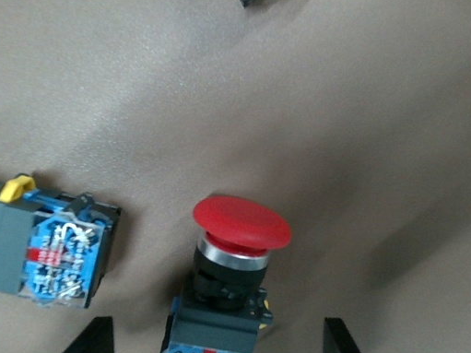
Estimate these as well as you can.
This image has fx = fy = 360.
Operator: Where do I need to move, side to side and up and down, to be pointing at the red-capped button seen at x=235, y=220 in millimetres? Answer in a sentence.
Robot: To aim the arm at the red-capped button seen at x=235, y=220, jog it 8 millimetres to the right and 54 millimetres up.
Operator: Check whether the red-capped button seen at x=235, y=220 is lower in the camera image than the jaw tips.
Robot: No.
